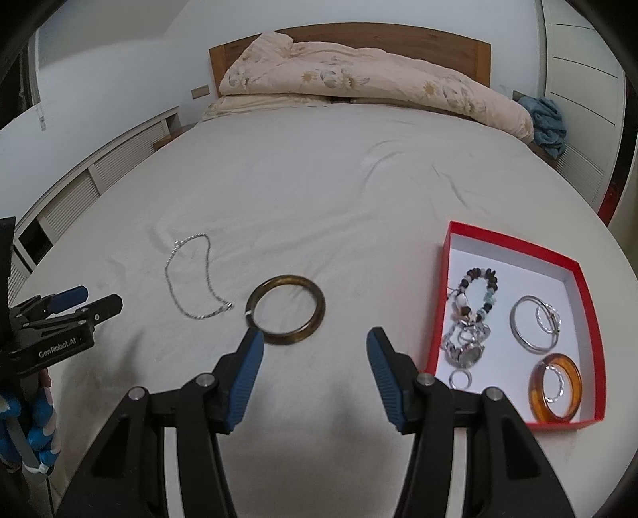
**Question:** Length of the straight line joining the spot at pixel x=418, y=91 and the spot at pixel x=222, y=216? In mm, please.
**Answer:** 993 mm.

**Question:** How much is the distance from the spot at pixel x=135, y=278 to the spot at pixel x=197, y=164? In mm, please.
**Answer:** 406 mm.

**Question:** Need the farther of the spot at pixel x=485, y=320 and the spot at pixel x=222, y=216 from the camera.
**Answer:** The spot at pixel x=222, y=216.

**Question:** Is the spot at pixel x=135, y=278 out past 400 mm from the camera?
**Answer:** No.

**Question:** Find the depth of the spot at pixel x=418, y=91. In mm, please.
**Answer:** 778 mm.

